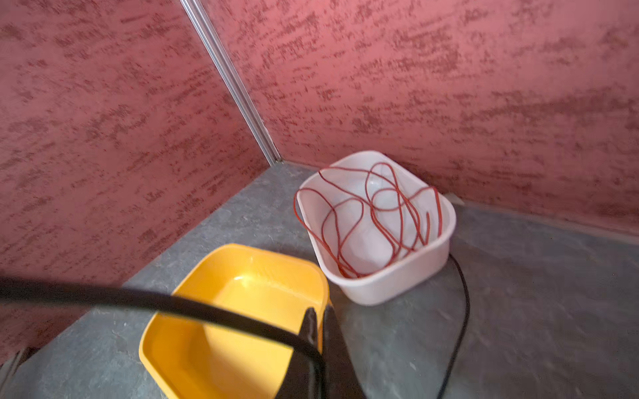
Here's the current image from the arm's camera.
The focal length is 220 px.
Q: Give me the range from the camera to the surface at 100,272. [mm]
A: Approx. 563 mm.
Q: Give me the range from the camera to the surface at 405,325. [mm]
A: Approx. 241 mm.
Q: Give me the range from the camera to the surface at 376,43. [mm]
A: Approx. 300 mm.
Q: Give me the range from the camera to the surface at 570,178. [mm]
A: Approx. 243 mm.
Q: Give me the range from the camera to the surface at 255,23. [mm]
A: Approx. 454 mm.
